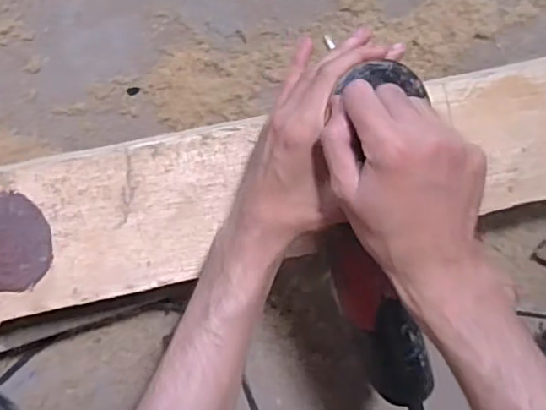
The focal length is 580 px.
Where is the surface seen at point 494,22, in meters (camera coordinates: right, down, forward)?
(0.246, -0.209, 0.676)

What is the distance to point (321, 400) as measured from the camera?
26.70 inches

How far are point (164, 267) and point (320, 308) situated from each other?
0.695 feet

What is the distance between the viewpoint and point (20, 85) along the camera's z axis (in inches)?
22.90

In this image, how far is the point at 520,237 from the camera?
2.346 feet

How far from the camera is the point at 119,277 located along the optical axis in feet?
1.67

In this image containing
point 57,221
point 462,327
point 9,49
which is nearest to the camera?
point 462,327

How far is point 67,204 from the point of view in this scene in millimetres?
483

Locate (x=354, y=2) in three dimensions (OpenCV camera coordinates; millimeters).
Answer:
(89, -223, 634)

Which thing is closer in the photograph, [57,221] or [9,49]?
[57,221]

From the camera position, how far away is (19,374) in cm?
61.2

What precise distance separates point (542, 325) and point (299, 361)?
265mm

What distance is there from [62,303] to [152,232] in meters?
0.10

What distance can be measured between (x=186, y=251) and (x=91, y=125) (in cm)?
19.5

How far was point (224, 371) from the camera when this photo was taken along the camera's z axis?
0.38m

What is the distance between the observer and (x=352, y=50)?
0.41m

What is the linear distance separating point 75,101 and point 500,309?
1.445 ft

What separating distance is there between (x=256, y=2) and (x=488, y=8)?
0.863 ft

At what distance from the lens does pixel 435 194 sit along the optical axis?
36.3 centimetres

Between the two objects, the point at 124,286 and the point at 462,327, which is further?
the point at 124,286

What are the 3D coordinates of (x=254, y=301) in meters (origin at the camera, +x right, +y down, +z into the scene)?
(-0.015, 0.060, 0.403)

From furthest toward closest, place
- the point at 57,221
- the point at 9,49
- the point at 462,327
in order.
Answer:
the point at 9,49 → the point at 57,221 → the point at 462,327
